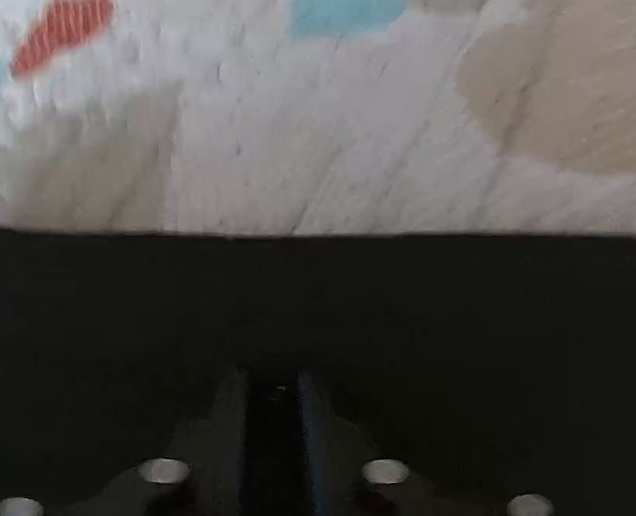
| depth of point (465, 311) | 11.8 centimeters. |
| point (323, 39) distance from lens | 17.3 centimeters. |
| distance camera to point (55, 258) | 13.5 centimeters. |
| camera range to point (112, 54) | 18.3 centimeters. |
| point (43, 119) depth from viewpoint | 17.4 centimeters. |
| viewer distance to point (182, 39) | 18.1 centimeters. |
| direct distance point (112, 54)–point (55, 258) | 10.3 centimeters. |
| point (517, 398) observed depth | 10.8 centimeters. |
